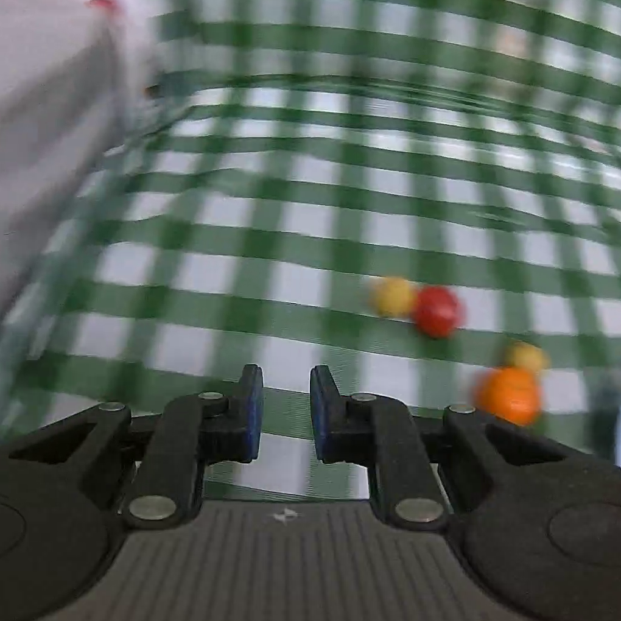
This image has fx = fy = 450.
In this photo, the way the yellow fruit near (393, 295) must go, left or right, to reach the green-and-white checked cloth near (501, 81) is right.
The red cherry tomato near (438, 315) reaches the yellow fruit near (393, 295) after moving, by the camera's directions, 2.7 cm left, 1.2 cm up and 0.8 cm forward.
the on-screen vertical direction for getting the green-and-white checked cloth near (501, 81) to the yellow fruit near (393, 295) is down
